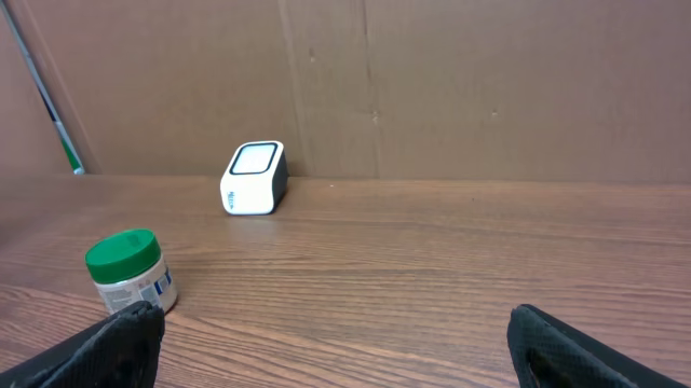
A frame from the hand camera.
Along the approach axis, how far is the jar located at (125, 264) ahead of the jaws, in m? Roughly 0.205 m.
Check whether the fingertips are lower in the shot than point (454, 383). No.
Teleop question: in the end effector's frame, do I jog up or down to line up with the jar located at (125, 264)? The gripper should go down.
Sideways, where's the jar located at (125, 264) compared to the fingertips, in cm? 21.2 cm left, more or less.
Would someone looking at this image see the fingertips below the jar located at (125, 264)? Yes.
